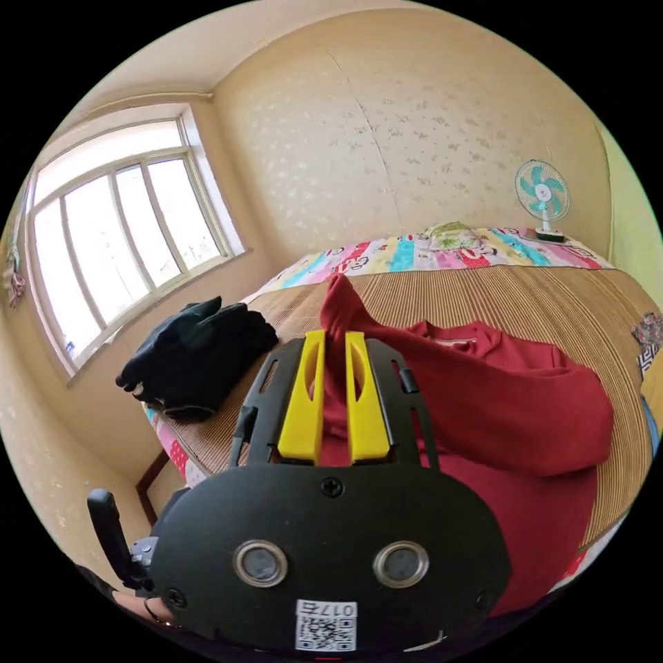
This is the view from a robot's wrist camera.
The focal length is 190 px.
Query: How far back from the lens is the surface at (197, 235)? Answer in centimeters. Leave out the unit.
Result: 133.8
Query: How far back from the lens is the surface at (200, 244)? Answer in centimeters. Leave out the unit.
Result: 138.3
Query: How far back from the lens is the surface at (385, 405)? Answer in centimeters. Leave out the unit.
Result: 7.3
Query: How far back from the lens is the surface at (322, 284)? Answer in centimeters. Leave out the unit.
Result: 86.1
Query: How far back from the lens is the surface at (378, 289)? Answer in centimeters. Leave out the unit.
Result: 63.2
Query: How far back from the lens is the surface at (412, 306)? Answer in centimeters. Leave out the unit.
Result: 48.1
